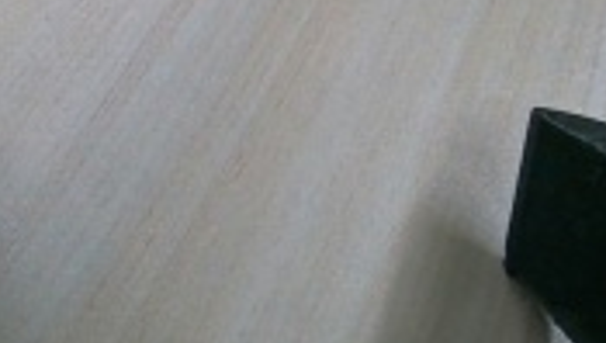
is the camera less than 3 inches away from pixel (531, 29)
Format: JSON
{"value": false}

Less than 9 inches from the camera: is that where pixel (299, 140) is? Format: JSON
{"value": true}

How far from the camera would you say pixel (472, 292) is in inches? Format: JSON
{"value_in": 4.3}

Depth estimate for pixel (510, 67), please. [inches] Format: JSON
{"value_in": 4.9}

